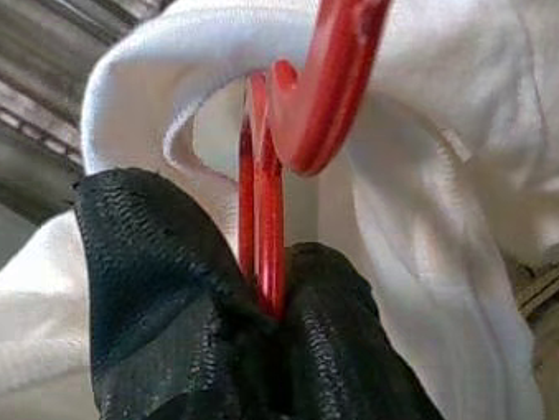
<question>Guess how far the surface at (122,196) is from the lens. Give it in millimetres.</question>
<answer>84 millimetres.</answer>
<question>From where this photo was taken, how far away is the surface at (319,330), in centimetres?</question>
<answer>7.3 centimetres.</answer>
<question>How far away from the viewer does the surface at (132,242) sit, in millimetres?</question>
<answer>79 millimetres.</answer>
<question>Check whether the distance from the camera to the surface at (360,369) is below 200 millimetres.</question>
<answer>Yes.</answer>
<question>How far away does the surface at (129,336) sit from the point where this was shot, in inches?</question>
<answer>2.9 inches.</answer>
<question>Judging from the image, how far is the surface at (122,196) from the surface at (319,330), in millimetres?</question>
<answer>30 millimetres.</answer>
